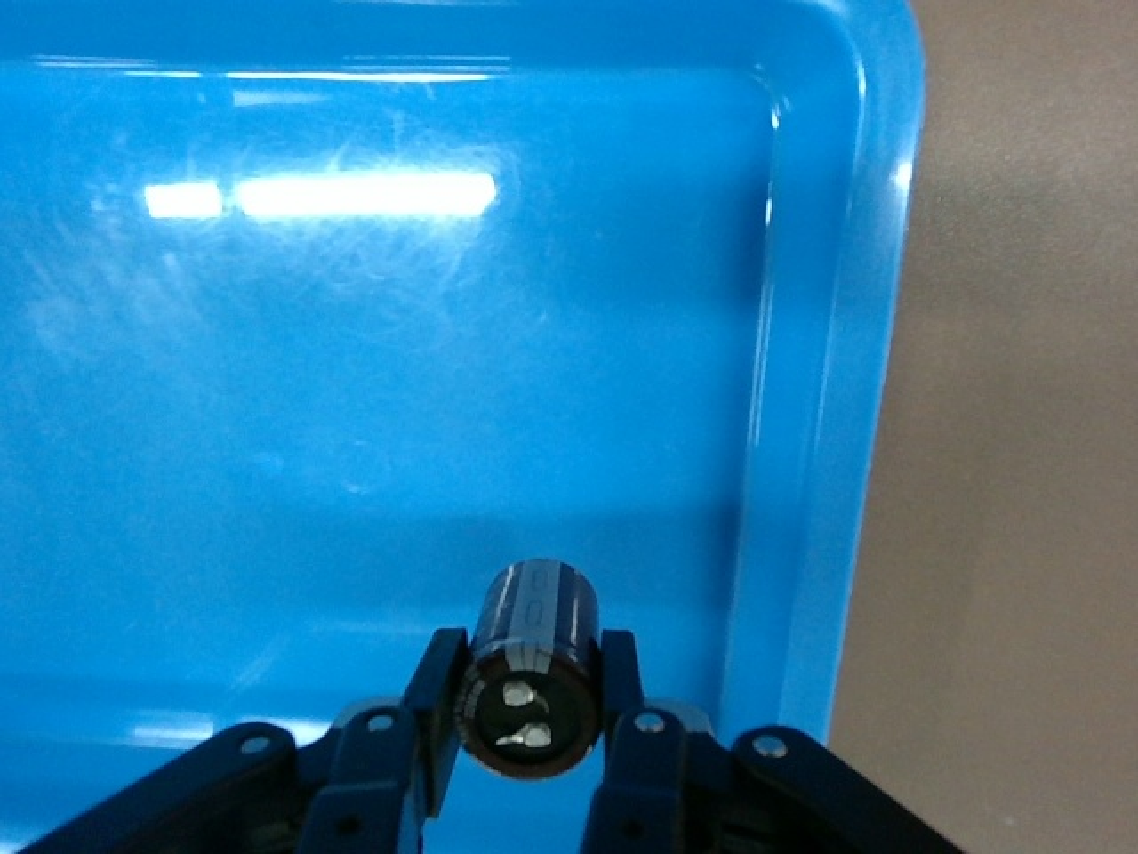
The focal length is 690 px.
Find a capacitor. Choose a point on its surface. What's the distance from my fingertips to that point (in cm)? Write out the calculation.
Where the fingertips would meet: pixel (531, 695), depth ≈ 16.4 cm
Capacitor: pixel (527, 710), depth ≈ 13.7 cm
Ahead = object depth - fingertip depth = 13.7 - 16.4 = -2.7 cm
Right of the fingertips ≈ 0.1 cm
Down from the fingertips ≈ -0.7 cm
Straight-line distance = sqrt(ahead^2 + right^2 + down^2) = sqrt((-2.7)^2 + 0.1^2 + (-0.7)^2) = 2.8 cm
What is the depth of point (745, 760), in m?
0.107
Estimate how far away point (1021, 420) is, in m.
0.195
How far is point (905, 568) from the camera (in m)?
0.210
